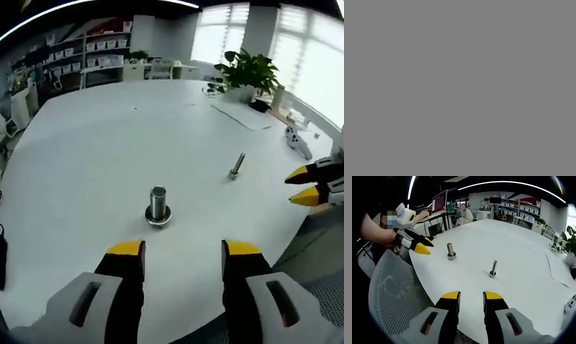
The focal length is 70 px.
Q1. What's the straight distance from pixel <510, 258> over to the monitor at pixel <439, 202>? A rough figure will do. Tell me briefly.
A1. I get 83 cm.

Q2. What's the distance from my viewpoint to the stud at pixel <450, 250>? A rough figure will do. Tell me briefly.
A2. The depth is 28 cm.

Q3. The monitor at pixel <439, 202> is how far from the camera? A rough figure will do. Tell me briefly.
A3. I'd estimate 57 cm.

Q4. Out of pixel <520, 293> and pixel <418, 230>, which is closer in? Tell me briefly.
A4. Pretty sure it's pixel <520, 293>.

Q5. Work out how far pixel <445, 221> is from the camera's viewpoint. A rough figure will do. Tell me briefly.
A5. About 82 cm.

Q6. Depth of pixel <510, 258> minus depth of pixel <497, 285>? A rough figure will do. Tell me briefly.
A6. It's 9 cm farther away.

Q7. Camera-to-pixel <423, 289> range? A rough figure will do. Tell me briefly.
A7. Looks like 20 cm.

